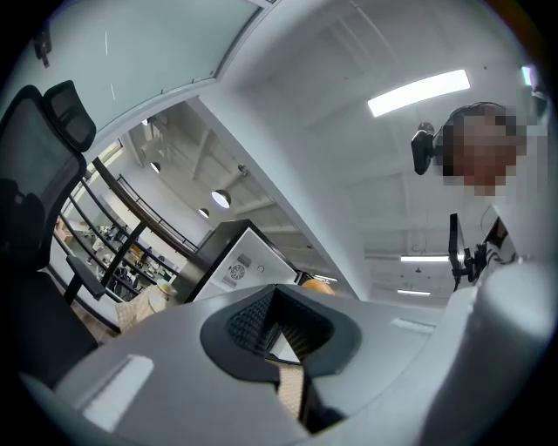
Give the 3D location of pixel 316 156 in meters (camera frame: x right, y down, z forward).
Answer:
(0.718, -1.239, 2.277)

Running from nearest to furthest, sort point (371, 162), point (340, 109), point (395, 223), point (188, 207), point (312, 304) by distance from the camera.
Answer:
point (312, 304) → point (340, 109) → point (371, 162) → point (395, 223) → point (188, 207)

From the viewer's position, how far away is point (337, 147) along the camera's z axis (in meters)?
2.162

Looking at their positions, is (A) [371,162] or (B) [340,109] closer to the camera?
(B) [340,109]

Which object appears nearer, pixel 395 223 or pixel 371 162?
pixel 371 162

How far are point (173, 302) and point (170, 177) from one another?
6061 millimetres

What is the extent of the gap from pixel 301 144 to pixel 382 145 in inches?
55.65

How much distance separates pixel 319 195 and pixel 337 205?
2.370 feet

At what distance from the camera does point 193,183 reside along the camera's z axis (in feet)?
16.563

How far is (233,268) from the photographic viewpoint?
24.75 inches

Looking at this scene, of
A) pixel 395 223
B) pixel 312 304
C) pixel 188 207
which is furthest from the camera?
pixel 188 207

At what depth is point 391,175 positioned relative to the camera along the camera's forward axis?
6.484 ft

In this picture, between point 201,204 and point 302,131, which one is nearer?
point 302,131

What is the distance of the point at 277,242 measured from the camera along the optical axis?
5.945 metres

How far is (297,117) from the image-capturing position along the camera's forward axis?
201.6 centimetres

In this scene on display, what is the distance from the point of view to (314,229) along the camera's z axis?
6.748ft

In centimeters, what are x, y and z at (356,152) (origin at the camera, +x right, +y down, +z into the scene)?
(144.0, -127.6, 205.2)

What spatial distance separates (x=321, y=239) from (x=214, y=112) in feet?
7.626

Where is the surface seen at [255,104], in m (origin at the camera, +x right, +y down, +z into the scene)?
(-0.312, -1.676, 1.482)

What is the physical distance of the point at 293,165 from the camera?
1.855 metres

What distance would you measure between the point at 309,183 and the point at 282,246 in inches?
167.30

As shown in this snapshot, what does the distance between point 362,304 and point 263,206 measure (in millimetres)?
4802

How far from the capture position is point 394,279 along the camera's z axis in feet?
13.303
